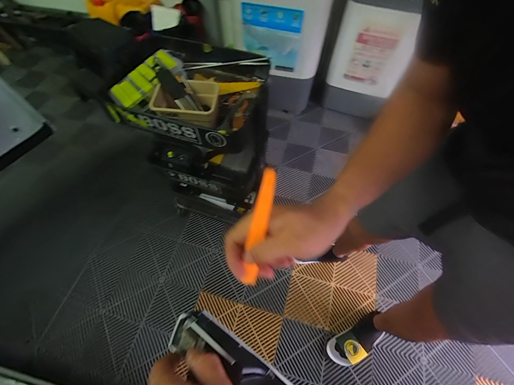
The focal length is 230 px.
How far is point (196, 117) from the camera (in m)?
0.58
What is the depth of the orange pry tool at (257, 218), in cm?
24.2
